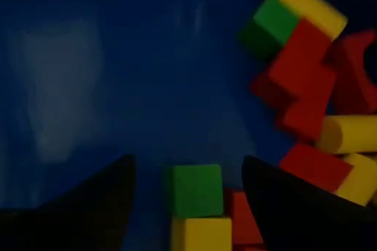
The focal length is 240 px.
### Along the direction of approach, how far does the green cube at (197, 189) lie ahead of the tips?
About 0.009 m.

